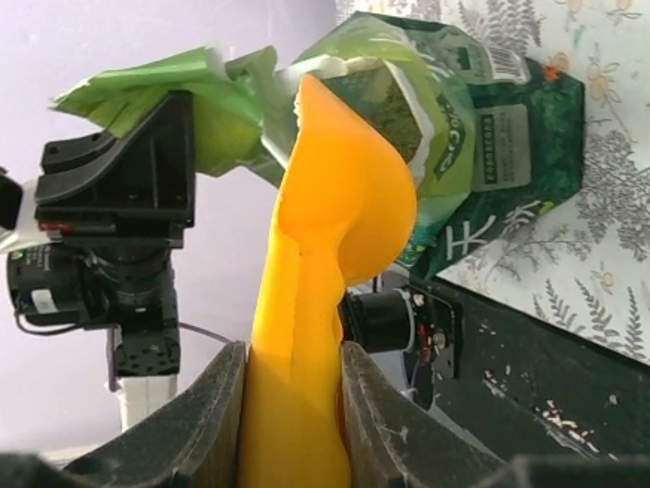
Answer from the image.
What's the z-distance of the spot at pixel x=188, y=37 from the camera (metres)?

Maybe 0.843 m.

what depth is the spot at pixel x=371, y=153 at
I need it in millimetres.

The spot at pixel x=371, y=153 sits about 203 mm away.

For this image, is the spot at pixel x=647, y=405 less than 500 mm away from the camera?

Yes

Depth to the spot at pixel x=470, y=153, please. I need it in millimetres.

Roughly 311 mm.

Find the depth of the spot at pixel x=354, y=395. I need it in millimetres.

About 107 mm from the camera.

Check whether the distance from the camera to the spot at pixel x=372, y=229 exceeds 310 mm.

No

